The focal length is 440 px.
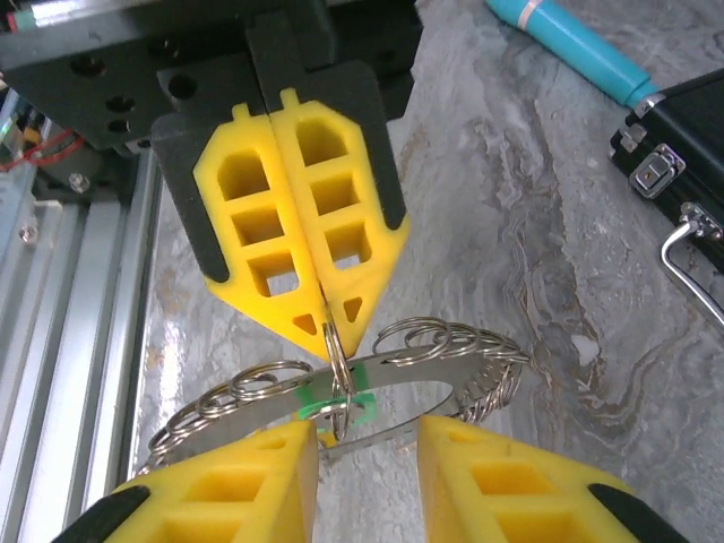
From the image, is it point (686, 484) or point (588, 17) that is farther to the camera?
point (588, 17)

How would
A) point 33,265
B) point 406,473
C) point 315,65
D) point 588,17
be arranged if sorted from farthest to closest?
point 588,17
point 33,265
point 406,473
point 315,65

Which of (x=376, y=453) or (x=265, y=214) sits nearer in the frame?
(x=265, y=214)

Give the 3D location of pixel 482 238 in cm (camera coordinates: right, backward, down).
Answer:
(9.1, -34.0, -2.6)

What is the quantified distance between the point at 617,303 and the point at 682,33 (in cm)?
38.7

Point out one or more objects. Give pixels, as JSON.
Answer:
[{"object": "keyring", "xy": [424, 390]}]

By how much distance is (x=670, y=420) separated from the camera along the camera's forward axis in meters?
0.280

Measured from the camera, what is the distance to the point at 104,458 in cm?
24.9

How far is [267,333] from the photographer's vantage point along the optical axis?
29.1cm

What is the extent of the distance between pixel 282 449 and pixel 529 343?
258 mm

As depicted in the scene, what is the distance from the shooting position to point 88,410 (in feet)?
0.857

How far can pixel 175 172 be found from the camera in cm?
9.8

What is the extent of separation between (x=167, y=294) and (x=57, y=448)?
0.107 meters

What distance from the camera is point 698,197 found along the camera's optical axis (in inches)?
12.76

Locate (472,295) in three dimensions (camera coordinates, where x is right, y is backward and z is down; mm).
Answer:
(77, -315, 17)

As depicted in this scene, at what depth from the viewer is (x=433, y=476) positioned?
0.246 ft

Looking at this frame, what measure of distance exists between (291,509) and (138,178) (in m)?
0.345

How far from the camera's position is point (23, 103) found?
378 millimetres
